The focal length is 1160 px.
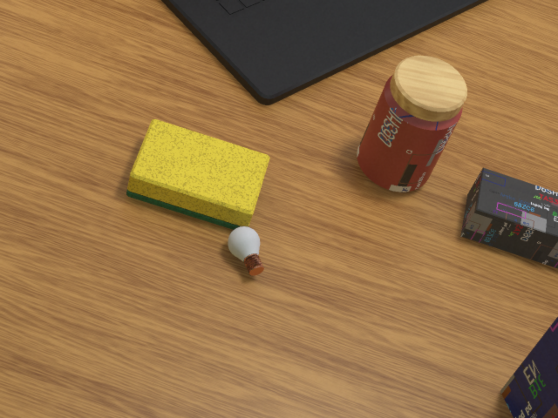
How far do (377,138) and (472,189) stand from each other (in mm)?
95

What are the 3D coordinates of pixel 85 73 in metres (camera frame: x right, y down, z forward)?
(-0.157, -0.110, 0.944)

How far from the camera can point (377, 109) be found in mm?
904

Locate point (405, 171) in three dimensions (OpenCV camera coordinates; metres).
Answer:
(0.100, -0.029, 0.915)

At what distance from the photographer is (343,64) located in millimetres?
1004

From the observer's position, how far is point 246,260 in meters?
0.85

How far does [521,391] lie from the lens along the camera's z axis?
2.689 ft

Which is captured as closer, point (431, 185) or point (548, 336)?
point (548, 336)

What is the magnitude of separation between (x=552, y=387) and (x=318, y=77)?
1.132 ft

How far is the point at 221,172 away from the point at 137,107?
0.11m

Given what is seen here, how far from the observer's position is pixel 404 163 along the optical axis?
90.7cm

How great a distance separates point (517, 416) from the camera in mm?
829

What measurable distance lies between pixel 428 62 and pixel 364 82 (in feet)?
0.41

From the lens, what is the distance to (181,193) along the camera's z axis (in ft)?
2.83

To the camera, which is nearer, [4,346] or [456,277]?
[4,346]

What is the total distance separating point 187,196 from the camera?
2.828 ft
